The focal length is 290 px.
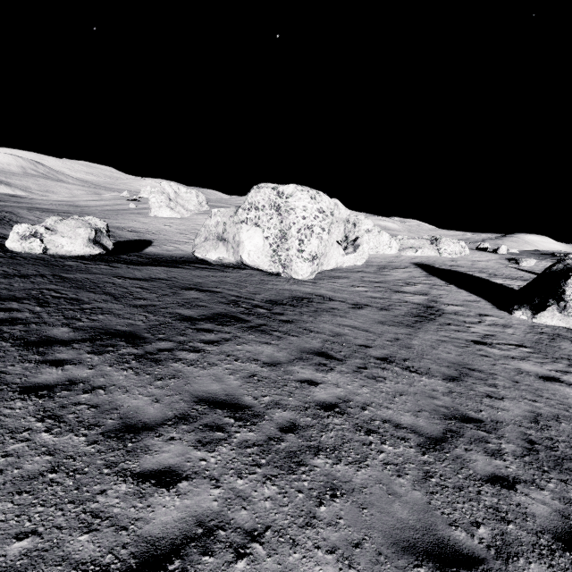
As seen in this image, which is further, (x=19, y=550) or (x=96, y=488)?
(x=96, y=488)

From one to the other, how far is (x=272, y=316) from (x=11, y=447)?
9064 millimetres

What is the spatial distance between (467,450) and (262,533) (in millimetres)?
4715

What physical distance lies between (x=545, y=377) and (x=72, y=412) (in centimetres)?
1491

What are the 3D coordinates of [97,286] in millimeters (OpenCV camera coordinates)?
(-8356, 20, 12703)

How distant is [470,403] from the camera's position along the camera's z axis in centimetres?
793

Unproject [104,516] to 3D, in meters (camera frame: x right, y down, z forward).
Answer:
(-2.18, 2.76, 3.43)

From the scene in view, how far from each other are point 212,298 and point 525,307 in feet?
67.9

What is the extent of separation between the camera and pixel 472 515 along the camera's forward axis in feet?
14.4

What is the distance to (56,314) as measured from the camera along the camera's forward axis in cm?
886

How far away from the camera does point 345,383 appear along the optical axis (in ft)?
25.3

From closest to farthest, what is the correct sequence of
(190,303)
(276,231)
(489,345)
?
(190,303), (489,345), (276,231)

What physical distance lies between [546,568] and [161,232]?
169 feet

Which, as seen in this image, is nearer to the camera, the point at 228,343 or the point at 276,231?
the point at 228,343

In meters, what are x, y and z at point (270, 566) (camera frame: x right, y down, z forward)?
(-0.18, 3.17, 3.23)

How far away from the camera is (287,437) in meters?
5.30

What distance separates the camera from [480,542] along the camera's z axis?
157 inches

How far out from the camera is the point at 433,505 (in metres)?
4.44

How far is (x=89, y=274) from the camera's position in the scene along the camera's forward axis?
14.6 metres

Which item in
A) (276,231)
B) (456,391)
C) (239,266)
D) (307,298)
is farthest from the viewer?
(239,266)

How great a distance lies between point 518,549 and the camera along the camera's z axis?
4.00m

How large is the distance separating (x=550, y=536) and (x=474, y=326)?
13.8 metres

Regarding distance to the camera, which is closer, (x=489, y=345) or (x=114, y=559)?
(x=114, y=559)
